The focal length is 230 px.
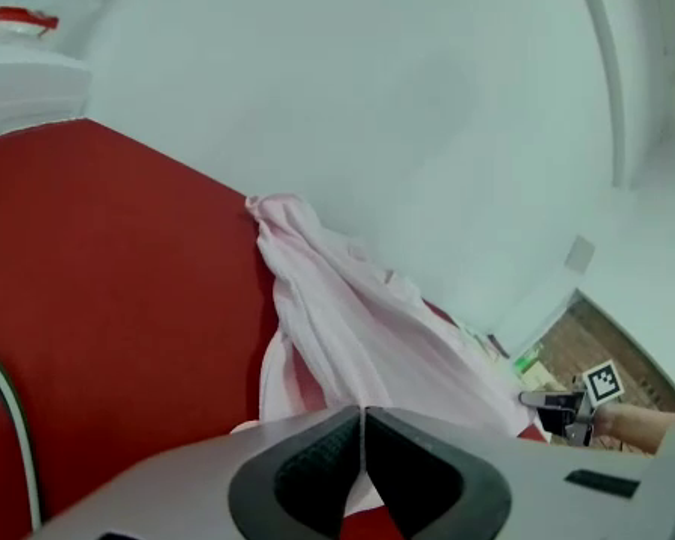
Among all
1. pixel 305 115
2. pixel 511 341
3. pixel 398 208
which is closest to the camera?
pixel 305 115

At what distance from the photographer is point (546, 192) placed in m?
0.702

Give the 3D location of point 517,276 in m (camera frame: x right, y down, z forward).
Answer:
(0.907, 0.013, 0.953)

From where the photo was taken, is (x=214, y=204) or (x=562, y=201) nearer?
(x=214, y=204)

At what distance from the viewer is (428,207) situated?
1.978 feet

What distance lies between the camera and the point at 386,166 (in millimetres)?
512

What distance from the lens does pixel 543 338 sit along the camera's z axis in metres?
1.151

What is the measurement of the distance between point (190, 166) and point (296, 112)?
0.745 feet

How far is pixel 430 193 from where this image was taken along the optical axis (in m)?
0.581

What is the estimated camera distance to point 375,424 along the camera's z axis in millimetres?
82

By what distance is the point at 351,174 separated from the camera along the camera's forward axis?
0.502m

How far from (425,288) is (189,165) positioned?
2.509ft

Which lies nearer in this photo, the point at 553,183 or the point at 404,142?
the point at 404,142

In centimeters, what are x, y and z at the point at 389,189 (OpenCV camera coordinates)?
(12.5, -20.2, 54.5)

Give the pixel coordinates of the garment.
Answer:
(353, 325)

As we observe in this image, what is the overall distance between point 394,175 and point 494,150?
351mm

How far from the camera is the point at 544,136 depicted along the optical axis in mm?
560

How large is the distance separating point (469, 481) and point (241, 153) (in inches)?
20.66
